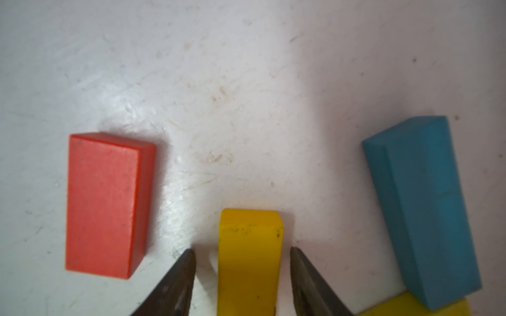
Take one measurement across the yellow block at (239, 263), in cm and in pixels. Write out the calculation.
Physical span ~ 2.9 cm
Edges: (218, 262), (280, 265)
Apparent span = sqrt((280 - 218)**2 + (265 - 262)**2) = 62 px
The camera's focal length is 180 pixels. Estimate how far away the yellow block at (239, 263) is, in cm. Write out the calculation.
Distance = focal length * physical span / apparent span = 180 * 2.9 / 62 = 8.4 cm
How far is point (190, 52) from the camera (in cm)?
7.9
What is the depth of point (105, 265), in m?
0.080
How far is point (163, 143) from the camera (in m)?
0.086
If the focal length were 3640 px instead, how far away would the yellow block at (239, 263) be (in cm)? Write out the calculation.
Distance = focal length * physical span / apparent span = 3640 * 2.9 / 62 = 170.3 cm
